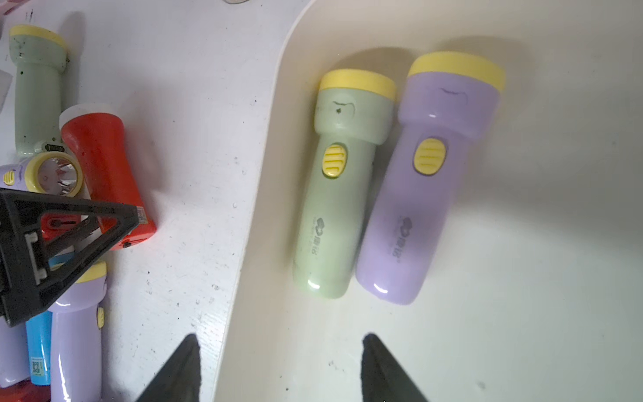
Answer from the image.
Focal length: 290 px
straight-line distance the surface at (67, 35) to the green flashlight at (340, 186) - 13.8 inches.
depth of the surface at (67, 35) - 11.0 inches.
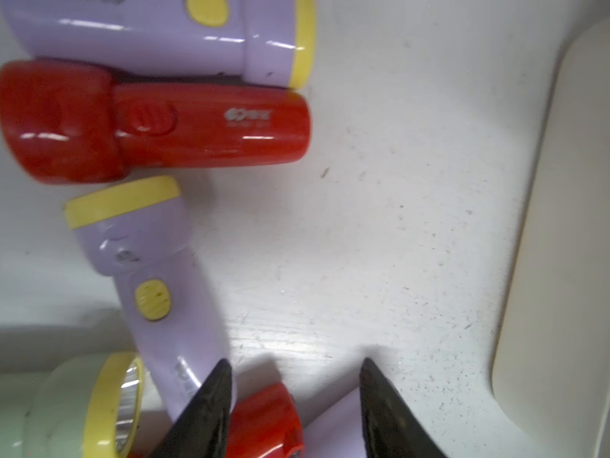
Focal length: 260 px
straight-line distance the surface at (535, 250) to the red flashlight at (266, 420) - 9.7 inches.
depth of the red flashlight at (266, 420) - 5.9 inches.
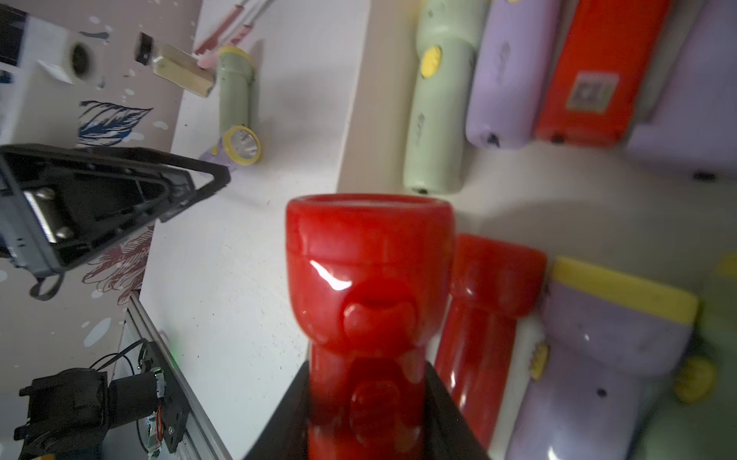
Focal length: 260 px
straight-line distance the red flashlight at (371, 286) to the surface at (461, 345) - 3.9 inches.
depth of the red flashlight at (371, 286) - 2.3 inches.
